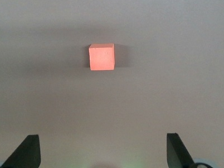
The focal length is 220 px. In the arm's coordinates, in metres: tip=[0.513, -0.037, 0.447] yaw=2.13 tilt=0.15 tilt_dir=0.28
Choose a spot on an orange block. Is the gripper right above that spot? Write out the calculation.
Orange block: at (102, 57)
Going straight down, the gripper lands at: (119, 37)
Offset right in the picture ≈ -0.043 m
Offset up in the picture ≈ -0.042 m
Picture right, in the arm's axes = (cos(yaw), sin(yaw)) = (cos(2.13), sin(2.13)) = (-0.531, 0.848)
Picture up, in the arm's axes = (-sin(yaw), cos(yaw)) = (-0.848, -0.531)
Move = offset right × picture right + offset up × picture up = -0.043 × (-0.531, 0.848) + (-0.042) × (-0.848, -0.531) = (0.058, -0.014) m
Target = tip + move = (0.513, -0.037) + (0.058, -0.014) = (0.571, -0.051) m
Distance to move = √(0.058² + (-0.014)²) = 0.060 m
Lined up (within 0.02 m)? 0.060 ≥ 0.02, so no
